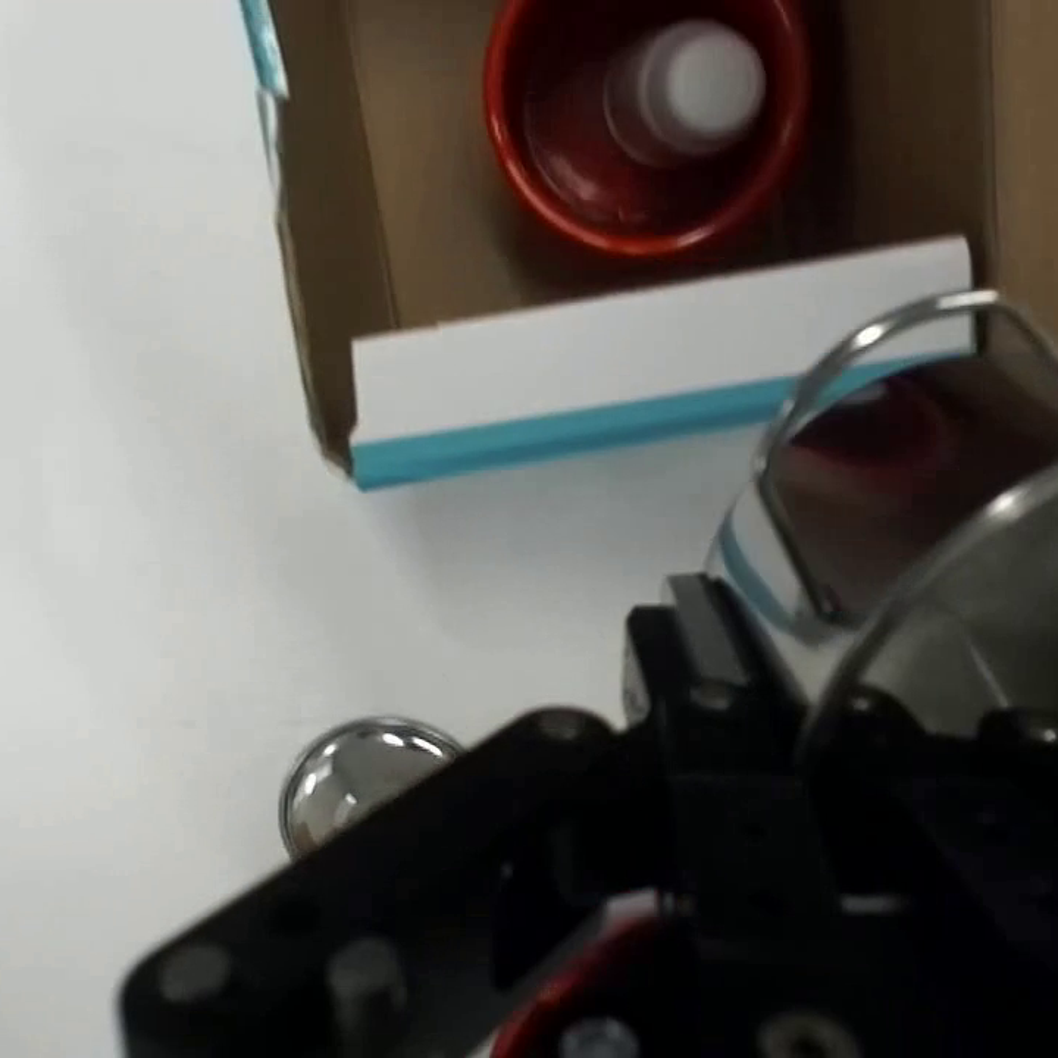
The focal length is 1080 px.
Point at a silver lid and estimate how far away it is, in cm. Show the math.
Position in the image: (372, 754)
Endpoints: (281, 817), (422, 724)
Apparent size = sqrt((422 - 281)**2 + (817 - 724)**2) = 169 px
True size ~ 7.5 cm
Depth = focal length * true size / apparent size = 1080 * 7.5 / 169 = 47.9 cm
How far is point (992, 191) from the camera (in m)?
0.22
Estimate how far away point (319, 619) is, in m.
0.44
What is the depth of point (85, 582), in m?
0.44
